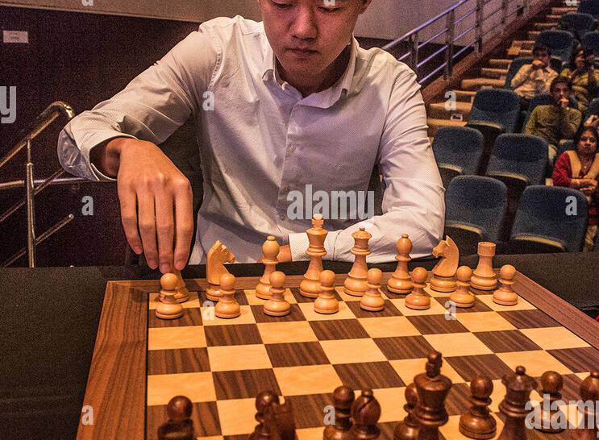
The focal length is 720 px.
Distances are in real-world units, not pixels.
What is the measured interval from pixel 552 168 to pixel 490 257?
3740mm

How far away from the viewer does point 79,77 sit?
17.4ft

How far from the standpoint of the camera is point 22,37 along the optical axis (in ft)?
16.1

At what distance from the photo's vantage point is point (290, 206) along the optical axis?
6.50 ft

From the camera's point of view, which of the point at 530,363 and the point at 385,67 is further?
the point at 385,67

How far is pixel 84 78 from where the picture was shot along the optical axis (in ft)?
17.5

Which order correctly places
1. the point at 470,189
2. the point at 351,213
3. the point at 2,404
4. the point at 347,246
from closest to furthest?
1. the point at 2,404
2. the point at 347,246
3. the point at 351,213
4. the point at 470,189

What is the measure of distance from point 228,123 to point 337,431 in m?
1.21

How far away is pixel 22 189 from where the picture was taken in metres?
5.10

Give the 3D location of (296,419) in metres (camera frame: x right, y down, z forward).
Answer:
(0.00, 0.27, 0.98)

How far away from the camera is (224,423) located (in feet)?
3.14

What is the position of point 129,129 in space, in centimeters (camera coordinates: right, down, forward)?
(-40, -21, 174)

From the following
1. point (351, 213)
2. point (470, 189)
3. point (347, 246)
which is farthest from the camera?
point (470, 189)

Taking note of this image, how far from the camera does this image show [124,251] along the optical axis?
6.19m

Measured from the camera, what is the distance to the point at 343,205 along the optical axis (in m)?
2.02

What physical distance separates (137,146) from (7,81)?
3.90 meters

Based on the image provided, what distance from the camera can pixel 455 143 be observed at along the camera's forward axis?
17.4 feet

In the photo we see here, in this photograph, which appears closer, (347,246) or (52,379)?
(52,379)

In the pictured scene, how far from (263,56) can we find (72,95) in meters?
3.73

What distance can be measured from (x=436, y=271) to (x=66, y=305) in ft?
2.54

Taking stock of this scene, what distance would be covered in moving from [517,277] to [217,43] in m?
1.00

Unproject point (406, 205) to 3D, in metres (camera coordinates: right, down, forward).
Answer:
(0.27, -0.03, 1.80)

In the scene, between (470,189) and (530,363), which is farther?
(470,189)
